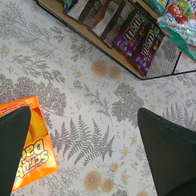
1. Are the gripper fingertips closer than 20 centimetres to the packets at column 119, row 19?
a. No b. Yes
a
